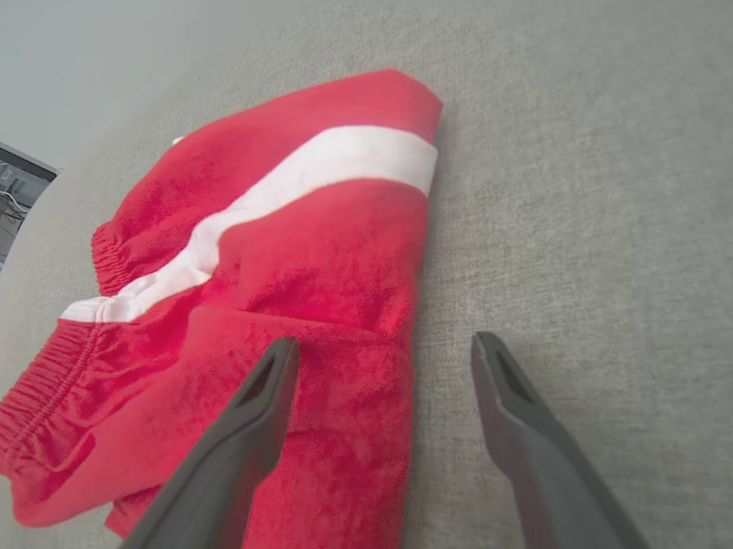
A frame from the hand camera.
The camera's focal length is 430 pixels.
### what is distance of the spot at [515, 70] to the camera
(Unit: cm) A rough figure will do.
14 cm

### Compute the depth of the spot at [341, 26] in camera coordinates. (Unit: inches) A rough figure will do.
9 in

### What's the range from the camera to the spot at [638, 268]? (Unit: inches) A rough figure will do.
4 in

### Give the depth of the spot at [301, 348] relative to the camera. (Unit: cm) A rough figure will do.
11 cm

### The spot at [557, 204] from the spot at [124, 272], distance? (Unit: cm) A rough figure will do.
17 cm

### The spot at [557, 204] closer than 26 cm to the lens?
yep

